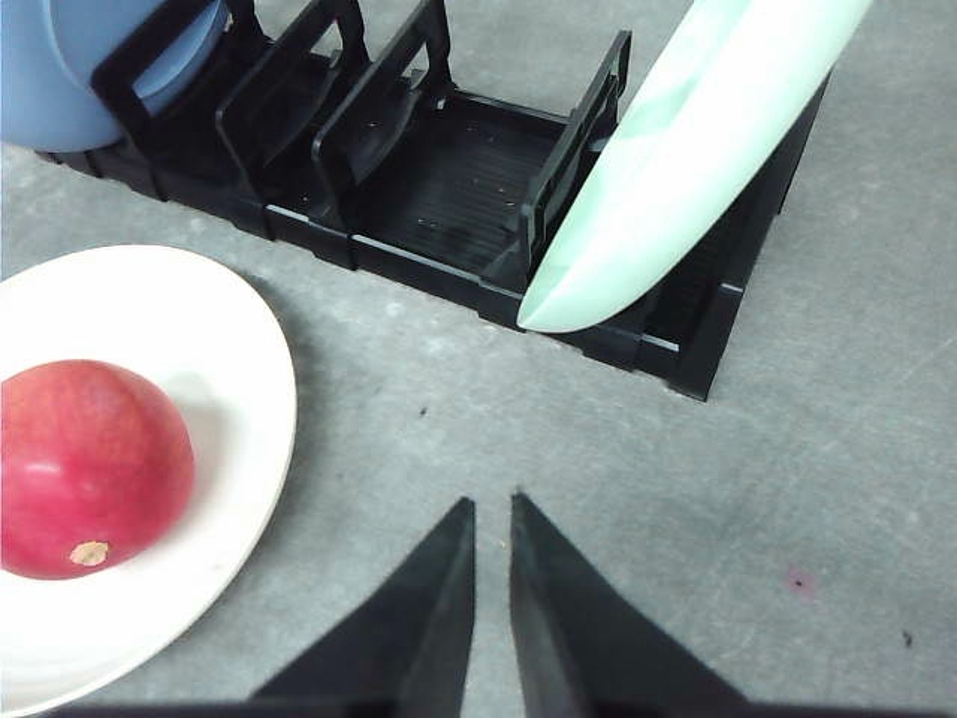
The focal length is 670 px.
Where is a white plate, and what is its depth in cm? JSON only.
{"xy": [165, 313], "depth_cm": 32.6}
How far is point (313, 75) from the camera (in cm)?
36.3
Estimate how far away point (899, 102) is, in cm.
34.4
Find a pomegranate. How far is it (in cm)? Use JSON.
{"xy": [94, 442], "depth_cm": 22.8}
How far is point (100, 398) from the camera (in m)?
0.237
